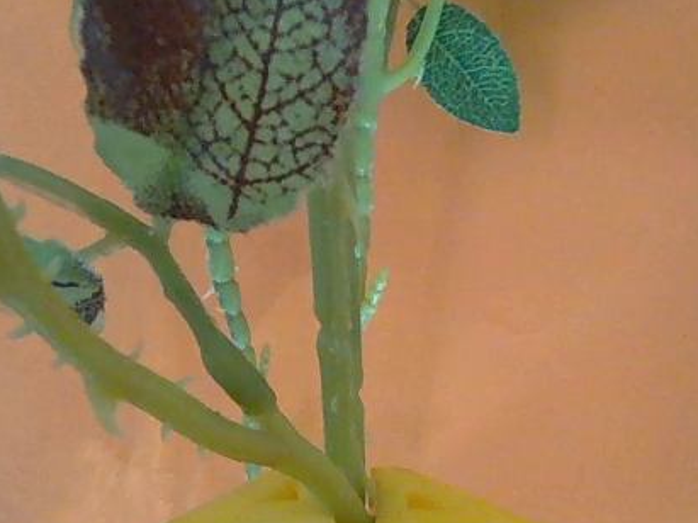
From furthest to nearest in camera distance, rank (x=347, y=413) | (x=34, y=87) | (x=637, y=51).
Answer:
(x=34, y=87) → (x=637, y=51) → (x=347, y=413)

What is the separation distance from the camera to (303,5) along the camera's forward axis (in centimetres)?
6.0

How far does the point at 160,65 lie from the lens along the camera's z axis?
2.40 inches

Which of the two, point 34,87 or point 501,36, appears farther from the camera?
point 34,87

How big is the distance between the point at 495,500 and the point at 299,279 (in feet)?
0.262

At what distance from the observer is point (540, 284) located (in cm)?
16.2

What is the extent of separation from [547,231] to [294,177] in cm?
10.6

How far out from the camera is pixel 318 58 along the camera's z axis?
6.2cm

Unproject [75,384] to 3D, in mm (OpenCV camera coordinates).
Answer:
(-102, 46, 250)

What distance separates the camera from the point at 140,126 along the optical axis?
64 millimetres

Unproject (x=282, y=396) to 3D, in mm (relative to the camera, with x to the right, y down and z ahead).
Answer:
(-20, 41, 203)

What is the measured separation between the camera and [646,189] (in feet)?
0.484

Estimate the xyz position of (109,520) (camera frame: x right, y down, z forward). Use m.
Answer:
(-0.089, 0.096, 0.248)

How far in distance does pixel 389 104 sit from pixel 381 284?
0.048m

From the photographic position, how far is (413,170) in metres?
0.175

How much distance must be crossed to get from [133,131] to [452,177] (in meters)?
0.116

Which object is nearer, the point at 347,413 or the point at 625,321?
the point at 347,413

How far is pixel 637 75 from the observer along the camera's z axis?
0.480 feet

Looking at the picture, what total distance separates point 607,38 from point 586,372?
0.077m

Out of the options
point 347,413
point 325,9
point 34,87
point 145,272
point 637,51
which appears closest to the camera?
point 325,9

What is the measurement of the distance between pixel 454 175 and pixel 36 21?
0.172 m

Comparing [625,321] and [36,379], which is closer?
[625,321]

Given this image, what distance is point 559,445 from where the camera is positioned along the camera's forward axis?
163mm
